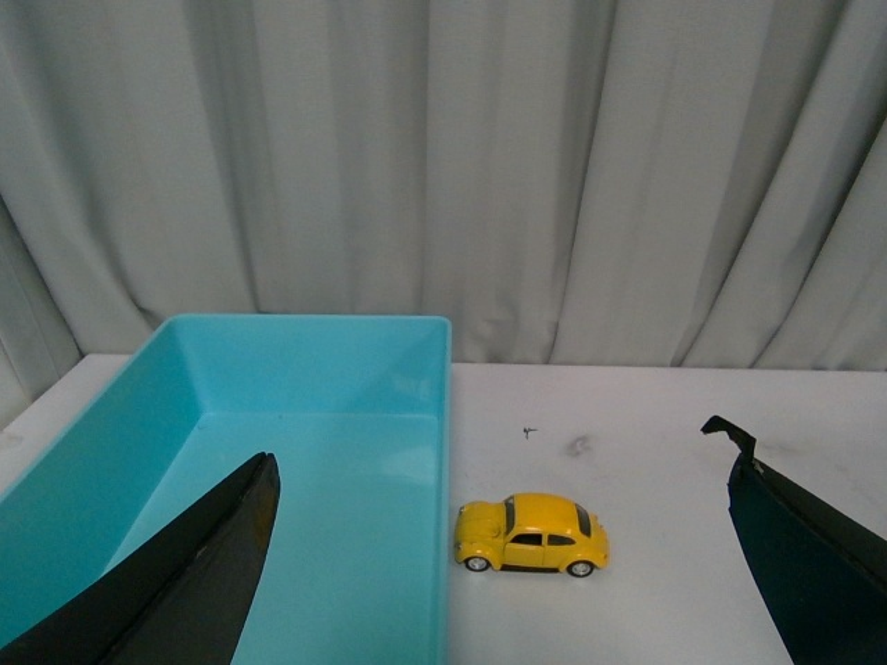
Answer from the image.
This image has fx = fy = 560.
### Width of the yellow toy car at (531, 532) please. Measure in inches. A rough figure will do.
2 in

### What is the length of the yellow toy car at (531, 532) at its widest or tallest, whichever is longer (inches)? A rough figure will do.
4 in

